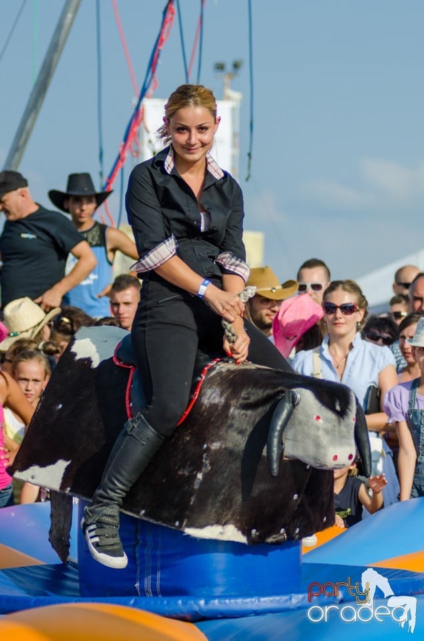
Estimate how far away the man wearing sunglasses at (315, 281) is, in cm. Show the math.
Opposite edges: (319, 259), (319, 305)
Actual size ≈ 37.3 cm
Size in the image = 305 - 259 = 46 px
Focal length ≈ 1830 px
Distance from the camera = focal length × actual size / size in the image = 1830 × 37.3 / 46 = 1483.9 cm
